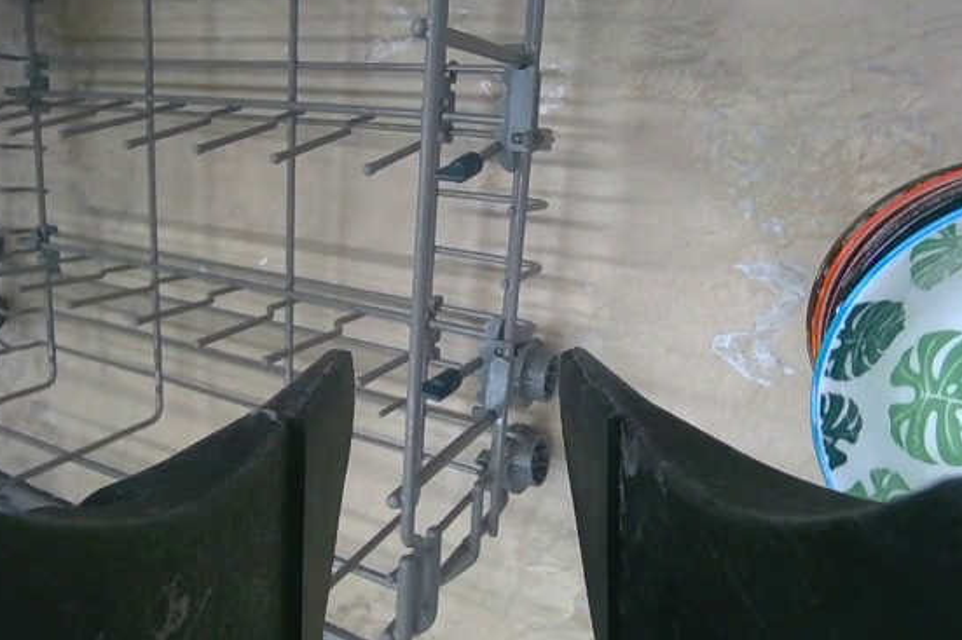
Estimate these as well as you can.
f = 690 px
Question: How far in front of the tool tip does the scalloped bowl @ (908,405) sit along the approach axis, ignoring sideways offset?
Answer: 2.2 cm forward.

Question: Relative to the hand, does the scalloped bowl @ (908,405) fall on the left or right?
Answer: I'm going with right.

